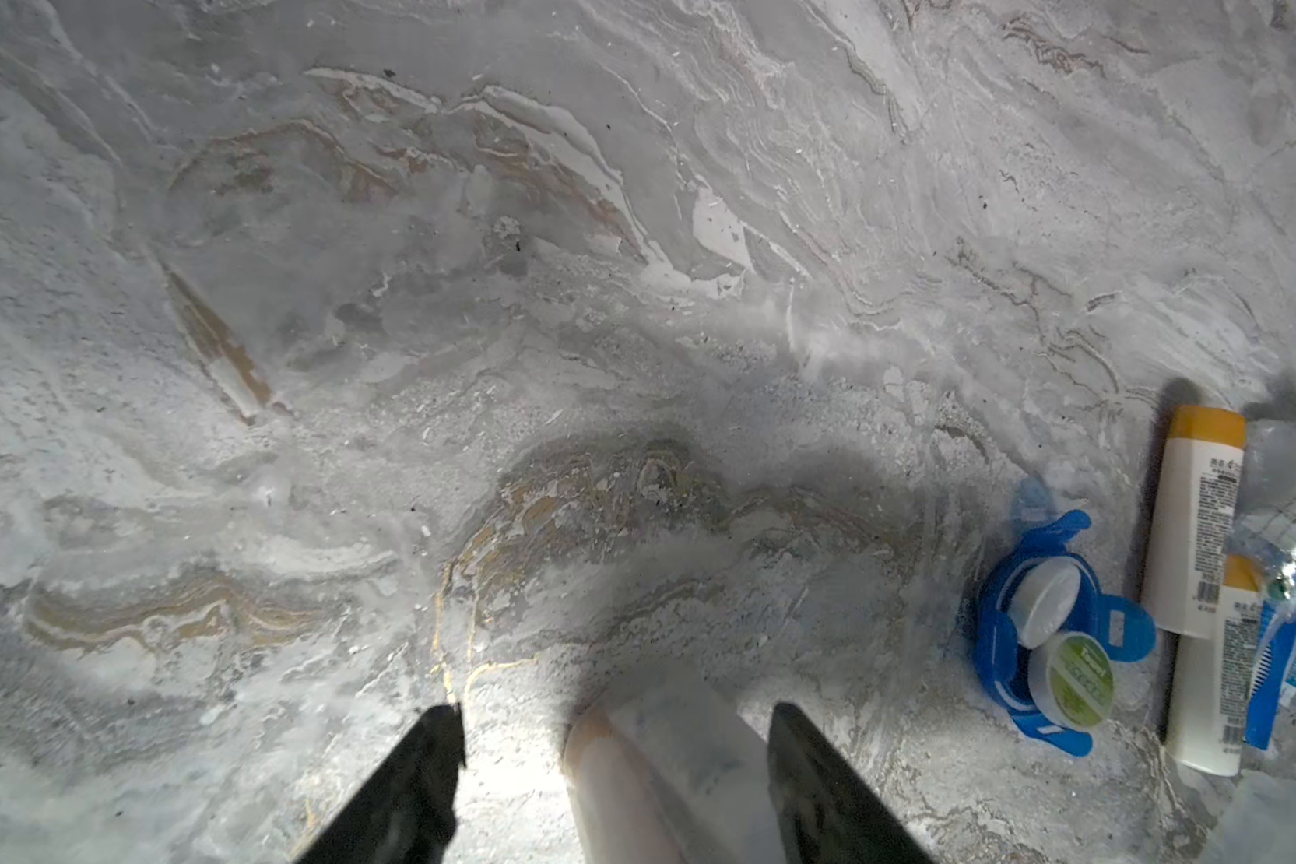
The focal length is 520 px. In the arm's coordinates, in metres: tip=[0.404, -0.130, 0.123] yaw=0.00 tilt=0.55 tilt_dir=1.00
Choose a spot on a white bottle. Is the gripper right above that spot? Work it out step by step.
White bottle: pixel (1195, 488)
Spot straight below the gripper: (525, 580)
Offset right in the image ≈ 0.366 m
Offset up in the image ≈ 0.023 m
Image right, in the arm's axes = (cos(yaw), sin(yaw)) = (cos(0.00), sin(0.00)) = (1.000, 0.000)
Image up, in the arm's axes = (-sin(yaw), cos(yaw)) = (0.000, 1.000)
Move = offset right · image right + offset up · image up = 0.366 · (1.000, 0.000) + 0.023 · (0.000, 1.000) = (0.366, 0.023) m
New position = tip + move = (0.404, -0.130) + (0.366, 0.023) = (0.770, -0.107) m
Distance to move = √(0.366² + 0.023²) = 0.367 m
Lined up (within 0.02 m)? 0.367 ≥ 0.02, so no
